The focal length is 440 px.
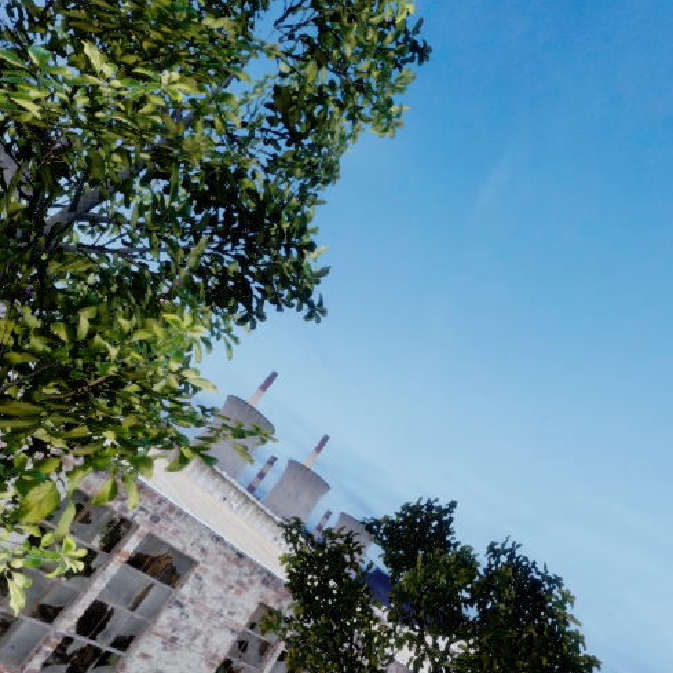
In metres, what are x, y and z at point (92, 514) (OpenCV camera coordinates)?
(-9.72, 7.09, 16.60)

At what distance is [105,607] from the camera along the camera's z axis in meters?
16.3

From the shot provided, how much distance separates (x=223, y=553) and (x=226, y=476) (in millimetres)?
26920

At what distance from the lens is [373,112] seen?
245 inches

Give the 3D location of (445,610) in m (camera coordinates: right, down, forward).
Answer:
(1.93, 4.93, 7.60)

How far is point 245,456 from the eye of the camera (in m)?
2.00

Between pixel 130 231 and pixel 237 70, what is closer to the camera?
pixel 130 231

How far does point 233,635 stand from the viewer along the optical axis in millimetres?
10845

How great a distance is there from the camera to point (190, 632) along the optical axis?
9.95 meters

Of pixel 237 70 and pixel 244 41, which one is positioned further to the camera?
pixel 237 70

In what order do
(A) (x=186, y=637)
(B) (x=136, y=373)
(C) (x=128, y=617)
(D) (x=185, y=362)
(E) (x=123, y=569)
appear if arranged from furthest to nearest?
(E) (x=123, y=569)
(C) (x=128, y=617)
(A) (x=186, y=637)
(D) (x=185, y=362)
(B) (x=136, y=373)

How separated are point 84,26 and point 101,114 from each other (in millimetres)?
503

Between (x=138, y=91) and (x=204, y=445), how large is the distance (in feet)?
8.28

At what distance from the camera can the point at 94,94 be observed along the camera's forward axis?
3.27m

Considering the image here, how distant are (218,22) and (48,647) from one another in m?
10.5

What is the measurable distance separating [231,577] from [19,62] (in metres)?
11.2

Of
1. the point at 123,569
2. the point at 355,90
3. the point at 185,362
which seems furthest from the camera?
the point at 123,569

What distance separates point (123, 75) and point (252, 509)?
39.5 metres

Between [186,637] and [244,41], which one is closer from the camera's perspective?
[244,41]

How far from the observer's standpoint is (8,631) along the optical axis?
34.5 ft

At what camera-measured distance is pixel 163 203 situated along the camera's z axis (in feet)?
11.4

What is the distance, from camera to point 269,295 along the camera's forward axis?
4.35 meters

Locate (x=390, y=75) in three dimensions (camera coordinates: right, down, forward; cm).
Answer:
(63, -314, 567)
